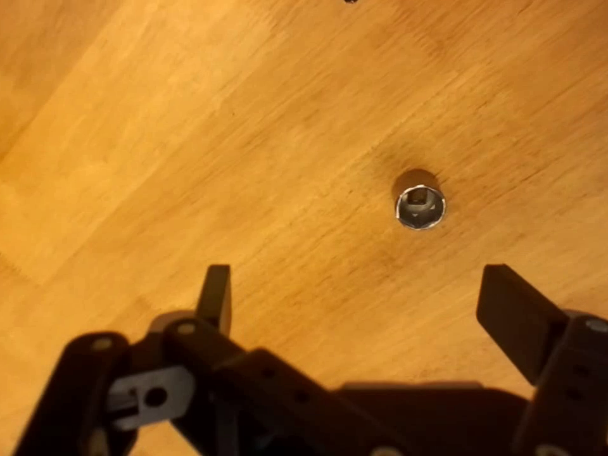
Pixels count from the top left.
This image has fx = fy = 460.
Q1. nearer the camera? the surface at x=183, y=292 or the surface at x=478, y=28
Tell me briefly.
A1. The surface at x=478, y=28, I think.

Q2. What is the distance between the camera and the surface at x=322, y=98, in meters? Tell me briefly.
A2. Roughly 0.267 m from the viewpoint.

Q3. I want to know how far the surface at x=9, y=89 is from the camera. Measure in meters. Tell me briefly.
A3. The surface at x=9, y=89 sits about 0.289 m away.

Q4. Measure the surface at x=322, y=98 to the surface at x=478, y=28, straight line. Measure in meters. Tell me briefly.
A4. About 0.086 m.

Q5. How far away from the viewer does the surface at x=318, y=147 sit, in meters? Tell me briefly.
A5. It's roughly 0.279 m from the lens.

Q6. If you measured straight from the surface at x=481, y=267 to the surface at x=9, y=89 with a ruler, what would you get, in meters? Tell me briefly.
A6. Around 0.321 m, point to point.

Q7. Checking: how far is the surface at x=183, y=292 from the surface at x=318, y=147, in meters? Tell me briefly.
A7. Around 0.148 m, point to point.

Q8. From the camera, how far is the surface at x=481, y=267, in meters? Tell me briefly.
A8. About 0.298 m from the camera.

